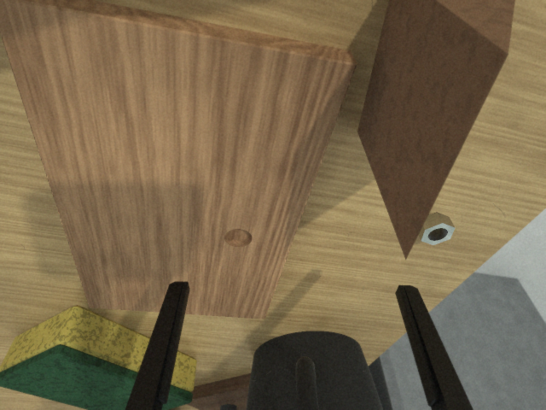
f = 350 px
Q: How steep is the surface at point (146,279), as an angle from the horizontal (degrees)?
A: 0
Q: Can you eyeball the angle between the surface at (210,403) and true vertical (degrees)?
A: 90
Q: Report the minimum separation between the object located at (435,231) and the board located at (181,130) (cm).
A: 5.5
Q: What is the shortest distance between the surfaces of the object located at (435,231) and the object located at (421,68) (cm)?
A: 4.1
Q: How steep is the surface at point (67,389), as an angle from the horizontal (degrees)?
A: 0
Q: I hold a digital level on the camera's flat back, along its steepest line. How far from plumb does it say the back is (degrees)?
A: 46
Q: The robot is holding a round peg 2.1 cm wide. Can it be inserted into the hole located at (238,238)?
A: no
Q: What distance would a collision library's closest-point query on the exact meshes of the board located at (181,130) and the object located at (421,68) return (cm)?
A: 0.8
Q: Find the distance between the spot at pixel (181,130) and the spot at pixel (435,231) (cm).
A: 11.9
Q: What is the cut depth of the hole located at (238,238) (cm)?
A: 0.4
